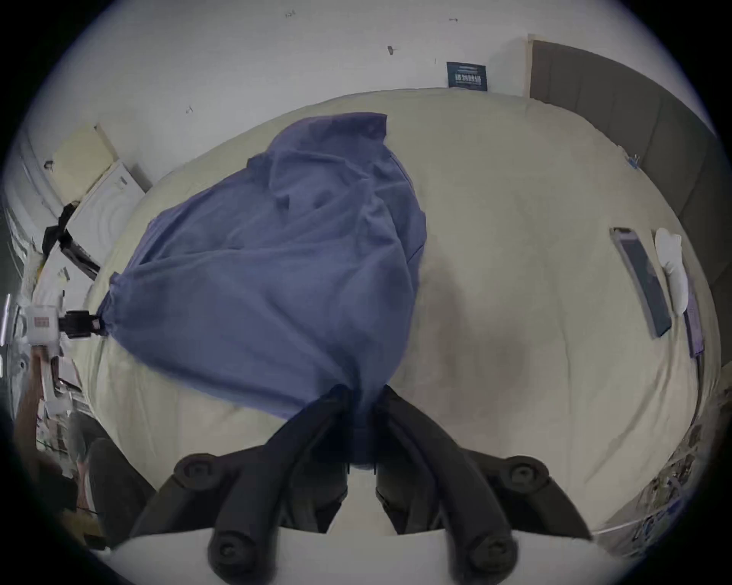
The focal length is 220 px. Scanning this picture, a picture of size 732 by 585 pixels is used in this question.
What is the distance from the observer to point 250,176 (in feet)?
0.90

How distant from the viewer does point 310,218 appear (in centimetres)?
19.6

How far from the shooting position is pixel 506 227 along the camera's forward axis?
17.0 cm

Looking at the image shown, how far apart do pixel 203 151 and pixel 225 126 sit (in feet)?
0.71

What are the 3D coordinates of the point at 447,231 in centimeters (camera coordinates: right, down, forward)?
(7.3, -5.5, 17.9)

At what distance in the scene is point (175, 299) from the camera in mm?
201

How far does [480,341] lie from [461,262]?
2.55 inches

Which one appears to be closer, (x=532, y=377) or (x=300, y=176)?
(x=532, y=377)

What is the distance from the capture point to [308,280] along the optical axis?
0.17m

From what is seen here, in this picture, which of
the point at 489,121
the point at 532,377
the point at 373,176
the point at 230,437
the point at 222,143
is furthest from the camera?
the point at 222,143

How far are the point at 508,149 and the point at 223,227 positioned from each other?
41.6 cm

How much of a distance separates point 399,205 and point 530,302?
0.457 feet

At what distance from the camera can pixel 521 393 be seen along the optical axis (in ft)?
0.37

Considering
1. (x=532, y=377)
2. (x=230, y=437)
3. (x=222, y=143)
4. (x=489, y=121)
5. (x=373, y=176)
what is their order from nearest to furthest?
(x=532, y=377), (x=230, y=437), (x=373, y=176), (x=489, y=121), (x=222, y=143)

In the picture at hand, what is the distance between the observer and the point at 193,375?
0.16m

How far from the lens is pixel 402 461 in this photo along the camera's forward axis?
0.06m

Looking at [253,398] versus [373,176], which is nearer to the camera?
[253,398]

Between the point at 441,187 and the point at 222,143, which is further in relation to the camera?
the point at 222,143

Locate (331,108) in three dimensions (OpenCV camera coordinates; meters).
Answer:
(-0.109, -0.573, 0.507)

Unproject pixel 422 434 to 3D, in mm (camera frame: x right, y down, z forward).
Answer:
(20, 49, 63)

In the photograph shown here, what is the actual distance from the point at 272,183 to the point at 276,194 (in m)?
0.02

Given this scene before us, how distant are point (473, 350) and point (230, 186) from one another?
397 mm

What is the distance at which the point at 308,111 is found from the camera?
0.56 metres
